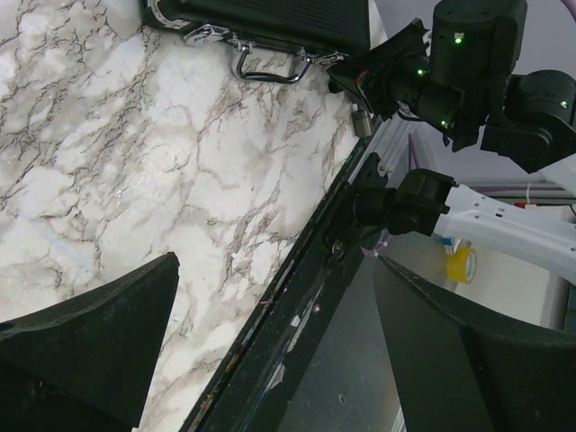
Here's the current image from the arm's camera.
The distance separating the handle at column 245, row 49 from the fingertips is 11.6 inches.
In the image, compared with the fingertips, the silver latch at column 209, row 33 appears higher.
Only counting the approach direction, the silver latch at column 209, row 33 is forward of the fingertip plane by 10.0 inches.
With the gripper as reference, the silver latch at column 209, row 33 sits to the left.
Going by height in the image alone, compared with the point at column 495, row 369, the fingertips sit higher.
